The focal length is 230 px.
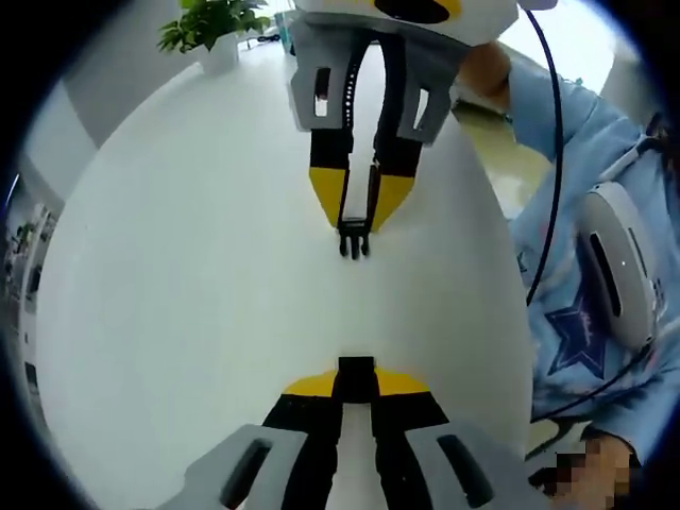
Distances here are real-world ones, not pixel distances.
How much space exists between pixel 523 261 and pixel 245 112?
0.411 meters

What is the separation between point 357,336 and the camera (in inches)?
5.05

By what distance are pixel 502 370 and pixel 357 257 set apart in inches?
5.12

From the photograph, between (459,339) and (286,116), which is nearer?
(459,339)

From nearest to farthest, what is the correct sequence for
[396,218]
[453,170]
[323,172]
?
[323,172]
[396,218]
[453,170]

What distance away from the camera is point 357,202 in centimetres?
16.5

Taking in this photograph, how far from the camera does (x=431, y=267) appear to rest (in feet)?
0.478

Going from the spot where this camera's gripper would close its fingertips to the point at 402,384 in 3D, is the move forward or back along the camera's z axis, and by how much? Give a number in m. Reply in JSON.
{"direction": "back", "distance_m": 0.039}

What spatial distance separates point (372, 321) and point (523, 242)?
22.5 cm

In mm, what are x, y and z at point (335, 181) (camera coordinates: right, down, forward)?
(-8, -47, 117)

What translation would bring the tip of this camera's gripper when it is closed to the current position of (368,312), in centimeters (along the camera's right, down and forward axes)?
(1.4, -2.3, 1.0)

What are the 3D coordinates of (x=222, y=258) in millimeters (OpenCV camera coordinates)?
(-94, -6, 147)

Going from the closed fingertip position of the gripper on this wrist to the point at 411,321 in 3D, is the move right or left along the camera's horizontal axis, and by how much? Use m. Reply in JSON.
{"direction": "right", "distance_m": 0.041}

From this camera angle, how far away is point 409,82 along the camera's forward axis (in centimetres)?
7.7

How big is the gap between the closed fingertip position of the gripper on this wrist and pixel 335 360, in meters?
0.007

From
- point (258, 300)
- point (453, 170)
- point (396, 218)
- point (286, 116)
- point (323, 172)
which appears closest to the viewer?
point (323, 172)

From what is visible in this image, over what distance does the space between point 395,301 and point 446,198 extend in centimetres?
10.1

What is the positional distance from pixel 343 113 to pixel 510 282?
0.162 metres

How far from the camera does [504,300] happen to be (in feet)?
0.446

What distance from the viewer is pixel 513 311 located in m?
0.132

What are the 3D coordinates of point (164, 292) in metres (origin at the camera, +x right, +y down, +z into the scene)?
(-0.150, 0.021, 0.135)

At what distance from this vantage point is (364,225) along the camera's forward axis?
0.146 metres

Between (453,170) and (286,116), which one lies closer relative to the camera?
(453,170)

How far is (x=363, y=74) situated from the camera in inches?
11.09

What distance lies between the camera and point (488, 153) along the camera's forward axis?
47.59 inches

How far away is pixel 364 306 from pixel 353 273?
0.074 feet
